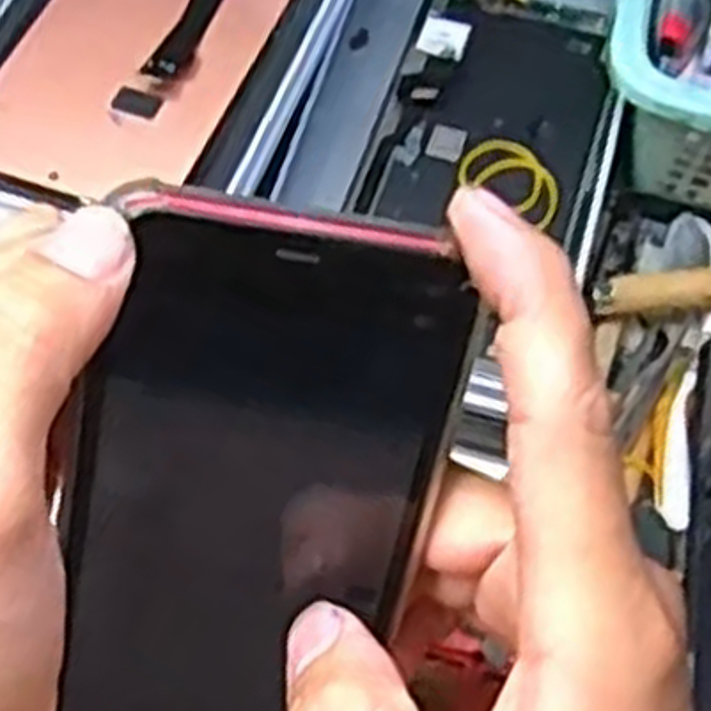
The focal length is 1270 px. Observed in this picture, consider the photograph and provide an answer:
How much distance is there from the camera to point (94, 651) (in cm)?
27.6

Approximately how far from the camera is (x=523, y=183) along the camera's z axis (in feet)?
1.383

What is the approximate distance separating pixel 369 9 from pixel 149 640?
0.264m

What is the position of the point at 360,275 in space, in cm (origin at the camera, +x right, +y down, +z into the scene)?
(0.1, -1.5, 24.2)

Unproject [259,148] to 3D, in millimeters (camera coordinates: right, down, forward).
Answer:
(-29, -62, 383)

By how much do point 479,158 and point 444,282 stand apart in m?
0.188

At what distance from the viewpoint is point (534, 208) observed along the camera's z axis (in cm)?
41.8

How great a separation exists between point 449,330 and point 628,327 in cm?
19.1

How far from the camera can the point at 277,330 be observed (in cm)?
24.9

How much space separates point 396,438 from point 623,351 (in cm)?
17.9

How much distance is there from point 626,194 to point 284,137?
12.8 centimetres

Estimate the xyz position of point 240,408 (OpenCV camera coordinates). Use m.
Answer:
(-0.024, 0.011, 0.259)

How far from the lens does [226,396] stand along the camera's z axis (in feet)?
0.843

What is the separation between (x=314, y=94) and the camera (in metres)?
0.420

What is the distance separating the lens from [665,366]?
16.13 inches

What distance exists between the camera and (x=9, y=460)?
0.206 metres

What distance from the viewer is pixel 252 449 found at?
10.40 inches
